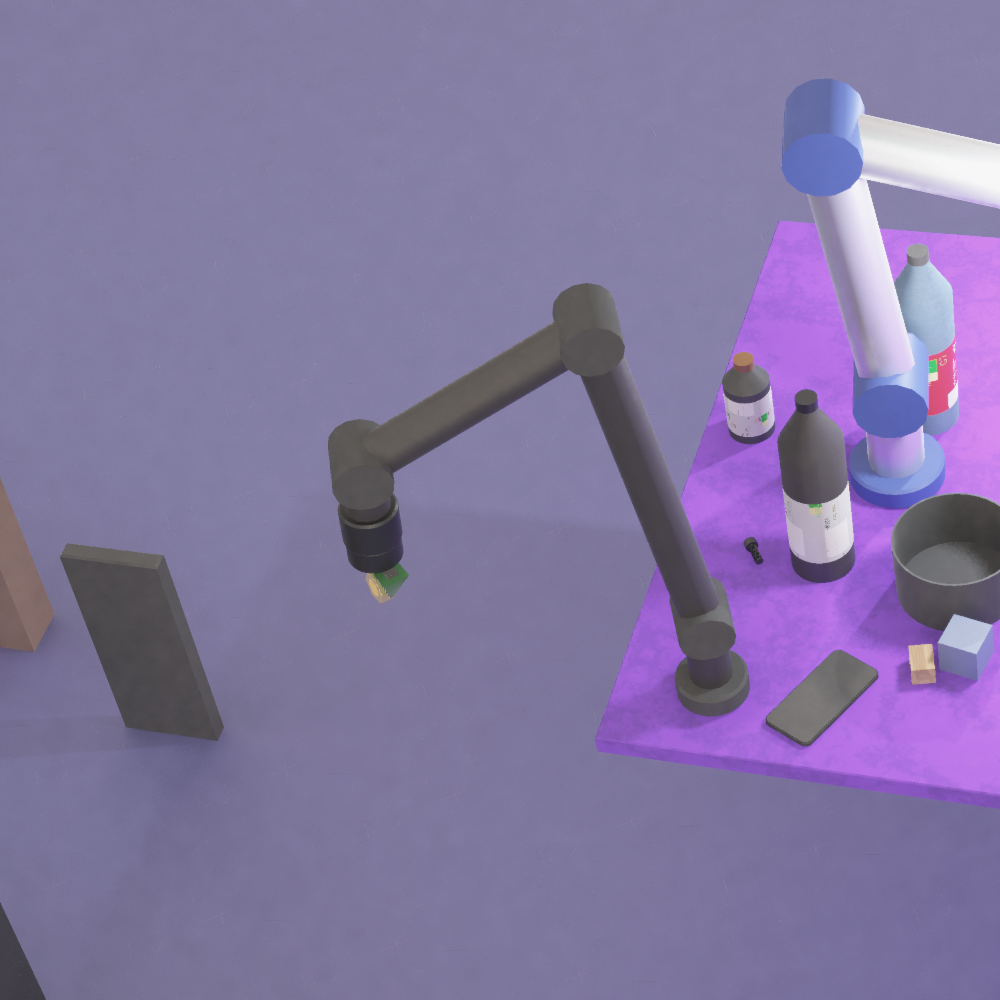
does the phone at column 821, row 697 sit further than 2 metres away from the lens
yes
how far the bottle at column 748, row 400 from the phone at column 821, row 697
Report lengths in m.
0.50
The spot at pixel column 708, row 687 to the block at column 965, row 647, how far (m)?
0.34
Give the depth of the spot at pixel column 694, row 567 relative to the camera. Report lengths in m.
3.54
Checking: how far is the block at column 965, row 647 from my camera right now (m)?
3.65
